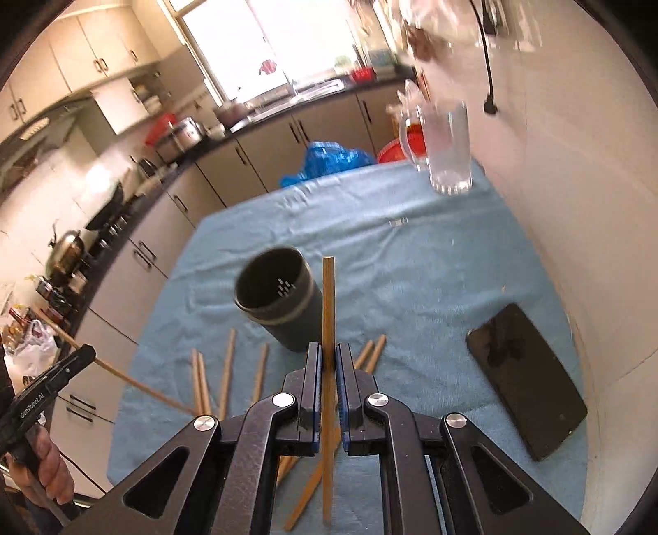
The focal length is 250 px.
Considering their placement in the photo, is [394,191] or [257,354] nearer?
[257,354]

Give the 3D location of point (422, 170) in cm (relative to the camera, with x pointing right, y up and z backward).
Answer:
(19.8, 22.7, -44.4)

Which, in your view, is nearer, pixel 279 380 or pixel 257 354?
pixel 279 380

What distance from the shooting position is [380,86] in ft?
3.24

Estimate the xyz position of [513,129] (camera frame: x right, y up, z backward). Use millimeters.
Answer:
(412, 335, -353)

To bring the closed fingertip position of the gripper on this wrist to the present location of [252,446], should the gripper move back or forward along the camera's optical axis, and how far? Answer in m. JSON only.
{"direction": "back", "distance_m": 0.071}

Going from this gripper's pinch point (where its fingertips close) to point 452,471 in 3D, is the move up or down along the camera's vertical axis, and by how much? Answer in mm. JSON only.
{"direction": "down", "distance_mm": 16}

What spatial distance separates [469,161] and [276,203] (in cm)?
40.7

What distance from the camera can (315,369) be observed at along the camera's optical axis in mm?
101

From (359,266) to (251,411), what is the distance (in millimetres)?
290

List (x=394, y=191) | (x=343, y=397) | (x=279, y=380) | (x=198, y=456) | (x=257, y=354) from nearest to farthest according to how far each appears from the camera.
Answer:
(x=198, y=456) < (x=343, y=397) < (x=279, y=380) < (x=257, y=354) < (x=394, y=191)

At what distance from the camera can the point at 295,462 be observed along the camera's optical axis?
0.21m

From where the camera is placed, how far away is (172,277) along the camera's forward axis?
1.718ft

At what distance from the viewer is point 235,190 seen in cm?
156.8

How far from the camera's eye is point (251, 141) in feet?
4.22

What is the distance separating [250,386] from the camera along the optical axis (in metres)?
0.29

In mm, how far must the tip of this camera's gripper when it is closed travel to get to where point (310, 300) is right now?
119

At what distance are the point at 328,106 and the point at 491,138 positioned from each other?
0.94 m

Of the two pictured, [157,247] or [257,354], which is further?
[157,247]

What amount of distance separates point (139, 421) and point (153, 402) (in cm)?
5.2

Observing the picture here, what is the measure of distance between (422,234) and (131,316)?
1.17 meters

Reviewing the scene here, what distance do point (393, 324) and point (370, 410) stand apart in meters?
0.21

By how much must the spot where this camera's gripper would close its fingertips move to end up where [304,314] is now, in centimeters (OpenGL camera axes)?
(-2.0, 0.7, -11.7)

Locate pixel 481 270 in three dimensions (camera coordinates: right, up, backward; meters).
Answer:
(0.197, 0.016, -0.273)

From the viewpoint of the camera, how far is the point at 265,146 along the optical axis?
1313 mm

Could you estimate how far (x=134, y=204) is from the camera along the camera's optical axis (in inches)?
46.81

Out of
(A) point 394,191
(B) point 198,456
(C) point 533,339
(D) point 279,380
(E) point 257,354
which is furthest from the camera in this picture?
(A) point 394,191
